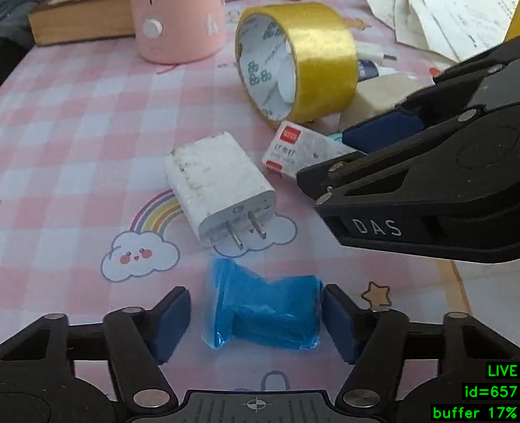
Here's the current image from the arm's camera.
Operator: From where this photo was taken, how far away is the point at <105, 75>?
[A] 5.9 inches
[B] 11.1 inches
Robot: B
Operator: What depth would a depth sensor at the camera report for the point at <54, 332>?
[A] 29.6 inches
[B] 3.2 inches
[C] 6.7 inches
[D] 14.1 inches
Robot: B
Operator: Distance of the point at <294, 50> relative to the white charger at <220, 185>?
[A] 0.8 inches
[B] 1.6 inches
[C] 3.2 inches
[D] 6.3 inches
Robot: C
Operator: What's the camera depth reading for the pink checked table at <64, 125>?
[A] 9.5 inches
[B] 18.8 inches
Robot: A
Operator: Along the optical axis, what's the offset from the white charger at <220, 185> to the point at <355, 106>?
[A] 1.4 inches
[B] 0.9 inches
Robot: A
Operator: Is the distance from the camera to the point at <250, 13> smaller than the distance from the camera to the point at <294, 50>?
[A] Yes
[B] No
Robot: B
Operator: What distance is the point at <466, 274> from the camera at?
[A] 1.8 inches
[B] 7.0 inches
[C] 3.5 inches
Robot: B
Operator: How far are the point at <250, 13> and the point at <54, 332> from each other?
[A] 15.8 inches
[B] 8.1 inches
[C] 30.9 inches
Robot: B
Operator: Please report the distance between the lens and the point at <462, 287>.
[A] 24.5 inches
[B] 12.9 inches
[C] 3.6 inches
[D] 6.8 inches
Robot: D
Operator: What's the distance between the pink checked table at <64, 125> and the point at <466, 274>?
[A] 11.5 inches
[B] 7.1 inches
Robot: A
